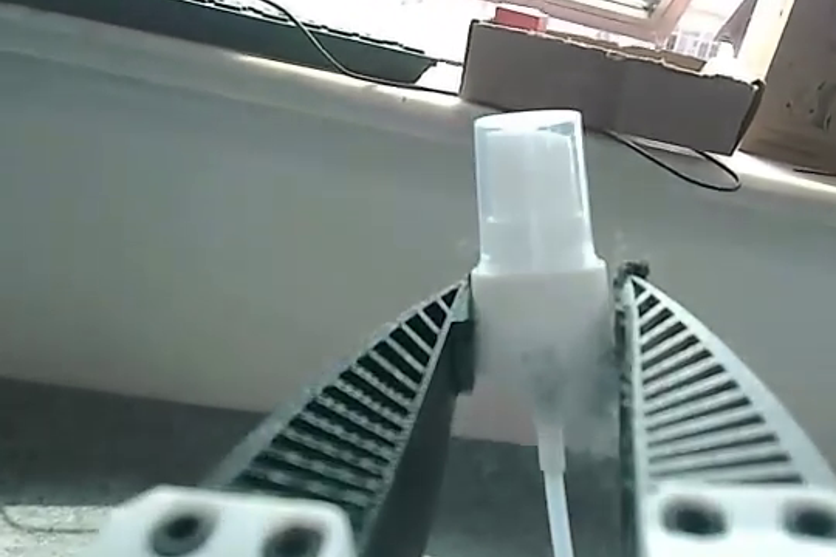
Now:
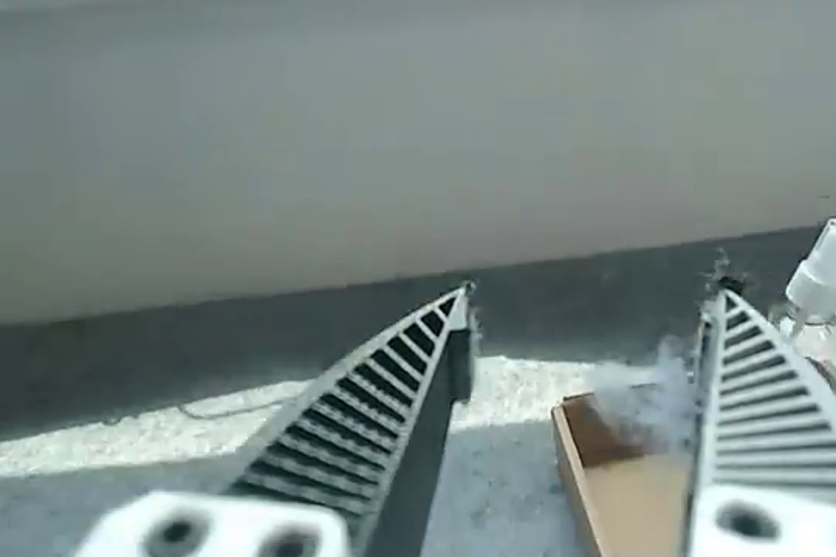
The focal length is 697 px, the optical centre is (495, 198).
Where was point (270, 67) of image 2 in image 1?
[225, 173]
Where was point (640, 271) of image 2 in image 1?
[526, 472]
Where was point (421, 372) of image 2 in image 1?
on the gripper
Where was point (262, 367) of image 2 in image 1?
[104, 483]
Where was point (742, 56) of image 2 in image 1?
hidden
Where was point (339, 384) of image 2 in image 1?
on the gripper
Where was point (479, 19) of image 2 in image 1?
[441, 187]
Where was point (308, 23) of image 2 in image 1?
[279, 145]
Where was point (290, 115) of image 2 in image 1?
[228, 223]
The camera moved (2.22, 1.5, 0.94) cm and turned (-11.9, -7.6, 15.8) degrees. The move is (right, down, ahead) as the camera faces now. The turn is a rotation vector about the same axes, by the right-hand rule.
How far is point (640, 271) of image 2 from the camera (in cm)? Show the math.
Same point in image 1: (526, 472)
Lens distortion: small
Corrected for the turn = (526, 472) rotated by (11.9, 7.6, -15.8) degrees = (667, 291)
Parallax in x = 667 - 640 = 27 px
Pixels from centre = 667 - 495 = 172 px
Depth = (focal length * move right - pixels from centre * move ahead) / parallax = (697 * 2.22 - 172 * 0.94) / 27 = (1547.34 - 161.68) / 27 = 1385.66 / 27 = 51.3 cm
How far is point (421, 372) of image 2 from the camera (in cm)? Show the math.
Same point in image 1: it moves with the camera, so can't triangulate
Estimated depth ≈ 11.2 cm
